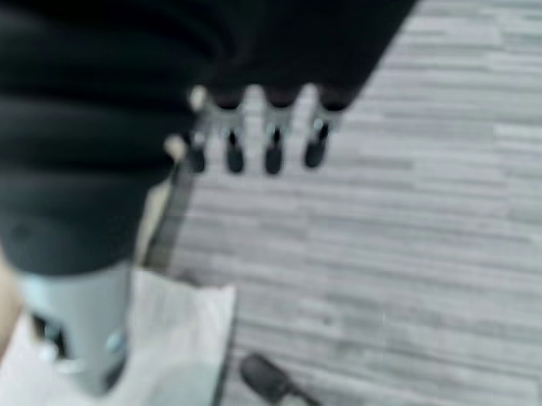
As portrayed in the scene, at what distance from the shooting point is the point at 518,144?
2.127 ft

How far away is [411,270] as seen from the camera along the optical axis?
0.551 meters

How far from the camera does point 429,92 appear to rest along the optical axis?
29.84 inches

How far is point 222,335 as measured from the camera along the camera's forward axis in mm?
515

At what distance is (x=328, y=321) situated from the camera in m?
0.527

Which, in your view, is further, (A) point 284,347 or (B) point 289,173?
(B) point 289,173

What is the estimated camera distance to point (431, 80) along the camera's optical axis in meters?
0.776

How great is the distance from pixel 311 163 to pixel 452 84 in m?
0.822

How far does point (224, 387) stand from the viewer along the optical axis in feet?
1.613

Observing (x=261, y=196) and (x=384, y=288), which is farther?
(x=261, y=196)

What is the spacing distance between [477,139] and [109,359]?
0.814 metres

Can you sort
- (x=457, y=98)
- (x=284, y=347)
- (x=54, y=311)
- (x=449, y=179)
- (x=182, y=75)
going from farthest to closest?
(x=457, y=98) > (x=449, y=179) > (x=284, y=347) > (x=54, y=311) > (x=182, y=75)

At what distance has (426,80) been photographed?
0.779m

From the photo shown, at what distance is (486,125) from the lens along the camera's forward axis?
68.5 centimetres

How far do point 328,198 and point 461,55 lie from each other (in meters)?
0.583

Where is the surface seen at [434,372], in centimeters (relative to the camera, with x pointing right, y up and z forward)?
(28.3, -29.5, 47.0)

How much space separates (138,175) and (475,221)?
68.4 cm

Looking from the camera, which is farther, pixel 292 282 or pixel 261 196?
pixel 261 196

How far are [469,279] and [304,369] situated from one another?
356 millimetres

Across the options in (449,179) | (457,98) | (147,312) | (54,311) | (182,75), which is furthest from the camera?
(457,98)

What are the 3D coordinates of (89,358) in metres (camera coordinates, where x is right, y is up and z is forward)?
(-0.093, -0.079, 0.132)

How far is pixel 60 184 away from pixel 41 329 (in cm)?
10.3

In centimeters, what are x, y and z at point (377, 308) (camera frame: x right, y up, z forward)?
(20.5, -20.4, 52.6)
